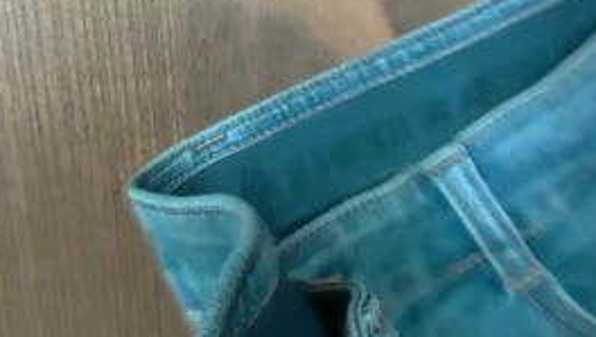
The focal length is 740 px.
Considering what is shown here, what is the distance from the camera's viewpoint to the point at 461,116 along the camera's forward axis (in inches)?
9.08

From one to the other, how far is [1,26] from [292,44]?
0.291 feet

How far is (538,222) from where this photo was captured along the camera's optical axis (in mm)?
240

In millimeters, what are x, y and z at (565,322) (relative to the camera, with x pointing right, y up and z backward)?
(81, -48, -247)

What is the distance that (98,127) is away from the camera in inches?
8.79

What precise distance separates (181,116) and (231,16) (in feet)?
0.110

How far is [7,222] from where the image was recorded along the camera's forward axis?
22.6cm

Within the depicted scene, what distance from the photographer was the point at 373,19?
8.95 inches

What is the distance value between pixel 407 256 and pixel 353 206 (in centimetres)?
2.3

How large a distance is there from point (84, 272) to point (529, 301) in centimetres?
14.1

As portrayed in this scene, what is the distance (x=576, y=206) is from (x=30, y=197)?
6.65 inches

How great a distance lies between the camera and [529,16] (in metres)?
0.229

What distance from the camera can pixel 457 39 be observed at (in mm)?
227

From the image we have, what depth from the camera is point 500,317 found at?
0.799ft

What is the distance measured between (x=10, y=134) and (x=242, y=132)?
0.241 feet

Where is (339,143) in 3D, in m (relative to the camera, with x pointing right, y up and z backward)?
(0.011, 0.007, -0.225)

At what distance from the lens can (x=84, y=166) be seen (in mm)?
225

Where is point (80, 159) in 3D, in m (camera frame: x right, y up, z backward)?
(-0.069, 0.003, -0.225)
